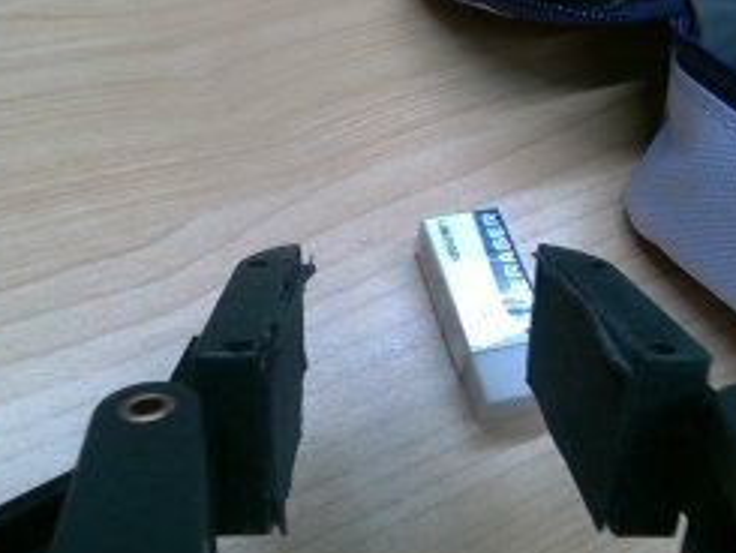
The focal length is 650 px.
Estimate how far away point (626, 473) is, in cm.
7.0
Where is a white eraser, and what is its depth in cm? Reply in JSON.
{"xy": [482, 305], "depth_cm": 12.7}
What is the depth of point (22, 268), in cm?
14.1
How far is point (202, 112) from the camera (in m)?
0.17
